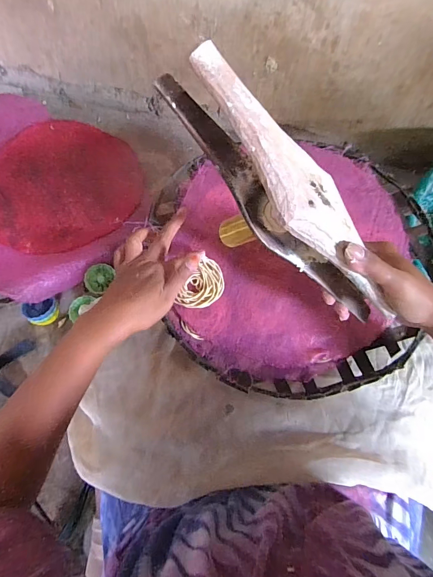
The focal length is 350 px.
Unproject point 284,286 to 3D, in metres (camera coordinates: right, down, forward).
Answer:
(0.092, -0.003, 0.476)

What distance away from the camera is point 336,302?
0.397 m

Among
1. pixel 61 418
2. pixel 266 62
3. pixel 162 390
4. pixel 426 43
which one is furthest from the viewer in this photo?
pixel 266 62

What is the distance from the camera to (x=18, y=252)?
723mm

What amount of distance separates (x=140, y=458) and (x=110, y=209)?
53.0 cm

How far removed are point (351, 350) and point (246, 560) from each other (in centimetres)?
26.4

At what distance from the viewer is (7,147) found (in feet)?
2.799

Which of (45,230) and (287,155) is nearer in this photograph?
(287,155)

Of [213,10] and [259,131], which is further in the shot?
[213,10]

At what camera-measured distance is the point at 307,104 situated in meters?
0.784

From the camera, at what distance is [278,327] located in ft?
1.502

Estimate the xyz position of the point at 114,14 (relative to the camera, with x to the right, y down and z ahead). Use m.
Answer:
(-0.204, -0.548, 0.703)

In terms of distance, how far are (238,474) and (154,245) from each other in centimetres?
30.0

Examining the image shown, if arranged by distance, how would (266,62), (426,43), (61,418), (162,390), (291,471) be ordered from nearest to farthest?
(61,418), (291,471), (162,390), (426,43), (266,62)

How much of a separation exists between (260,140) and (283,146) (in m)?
0.021

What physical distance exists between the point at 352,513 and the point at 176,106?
0.451 metres

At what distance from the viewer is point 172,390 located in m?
0.491

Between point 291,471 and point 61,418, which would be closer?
point 61,418

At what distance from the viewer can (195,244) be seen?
1.654 feet

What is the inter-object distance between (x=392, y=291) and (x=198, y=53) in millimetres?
260

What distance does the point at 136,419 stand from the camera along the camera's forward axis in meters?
0.469

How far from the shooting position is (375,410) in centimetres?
51.2

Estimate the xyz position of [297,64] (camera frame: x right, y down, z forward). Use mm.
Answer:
(163, -449, 705)
